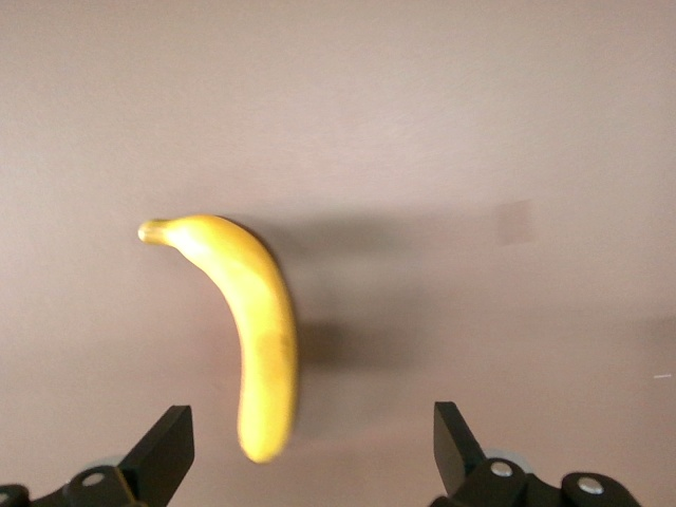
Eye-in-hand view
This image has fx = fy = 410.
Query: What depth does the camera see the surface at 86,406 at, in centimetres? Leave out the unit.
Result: 32.1
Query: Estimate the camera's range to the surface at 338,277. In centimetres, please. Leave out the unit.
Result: 29.4
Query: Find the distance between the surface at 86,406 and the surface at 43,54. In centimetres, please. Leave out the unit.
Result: 25.9
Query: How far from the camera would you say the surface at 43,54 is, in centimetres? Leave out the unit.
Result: 27.4
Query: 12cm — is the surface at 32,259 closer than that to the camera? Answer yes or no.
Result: No.
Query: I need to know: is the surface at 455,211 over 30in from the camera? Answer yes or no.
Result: No.
